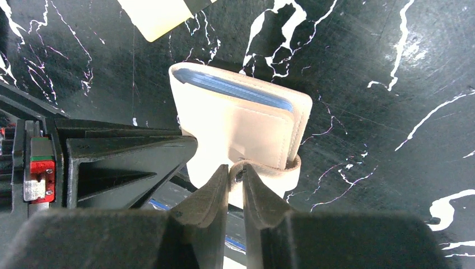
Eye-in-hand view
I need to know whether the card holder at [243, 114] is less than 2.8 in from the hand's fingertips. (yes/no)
Yes
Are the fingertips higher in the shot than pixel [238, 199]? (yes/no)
Yes
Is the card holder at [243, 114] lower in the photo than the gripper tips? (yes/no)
No
